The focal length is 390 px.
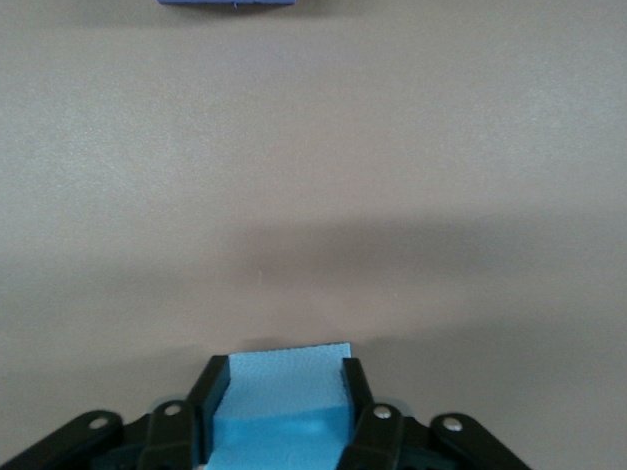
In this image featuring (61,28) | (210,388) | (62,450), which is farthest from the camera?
(61,28)

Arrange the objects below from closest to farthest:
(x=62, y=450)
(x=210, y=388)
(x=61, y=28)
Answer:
1. (x=62, y=450)
2. (x=210, y=388)
3. (x=61, y=28)

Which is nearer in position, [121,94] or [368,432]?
[368,432]

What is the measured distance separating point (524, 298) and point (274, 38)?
0.557ft

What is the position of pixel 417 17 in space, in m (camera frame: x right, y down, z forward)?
(0.047, -0.097, 0.173)

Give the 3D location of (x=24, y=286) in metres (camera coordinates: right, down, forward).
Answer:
(-0.130, 0.023, 0.173)

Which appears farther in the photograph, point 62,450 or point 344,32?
point 344,32

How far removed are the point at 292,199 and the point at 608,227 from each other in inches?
6.12

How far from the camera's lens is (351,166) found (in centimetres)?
17.7

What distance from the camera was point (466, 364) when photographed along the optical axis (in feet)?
0.625

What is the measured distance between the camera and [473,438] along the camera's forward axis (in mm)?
101

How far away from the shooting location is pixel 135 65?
0.547ft

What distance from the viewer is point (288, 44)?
0.558 ft

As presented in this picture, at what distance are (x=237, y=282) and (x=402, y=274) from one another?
78 millimetres

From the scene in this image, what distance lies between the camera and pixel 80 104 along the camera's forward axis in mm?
167

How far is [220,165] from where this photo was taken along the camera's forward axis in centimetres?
17.3

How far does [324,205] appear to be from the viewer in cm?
17.8

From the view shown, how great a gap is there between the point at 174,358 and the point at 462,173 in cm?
16.1

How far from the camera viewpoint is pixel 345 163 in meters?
0.177

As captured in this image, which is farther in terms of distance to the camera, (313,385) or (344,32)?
(344,32)

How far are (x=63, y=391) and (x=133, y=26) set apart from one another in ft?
0.551

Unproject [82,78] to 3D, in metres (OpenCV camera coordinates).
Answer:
(-0.100, -0.068, 0.166)

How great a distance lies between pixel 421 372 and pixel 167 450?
13.3cm
